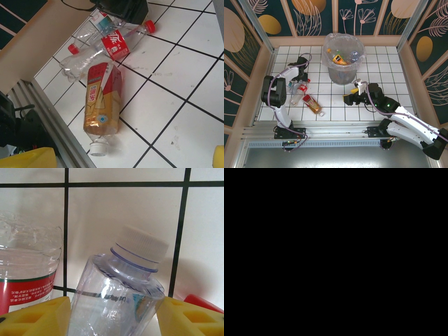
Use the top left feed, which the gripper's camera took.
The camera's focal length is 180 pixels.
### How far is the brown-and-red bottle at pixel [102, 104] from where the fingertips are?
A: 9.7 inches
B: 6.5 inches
A

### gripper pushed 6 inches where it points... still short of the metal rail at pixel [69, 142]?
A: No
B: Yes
B

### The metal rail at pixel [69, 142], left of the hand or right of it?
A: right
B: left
B

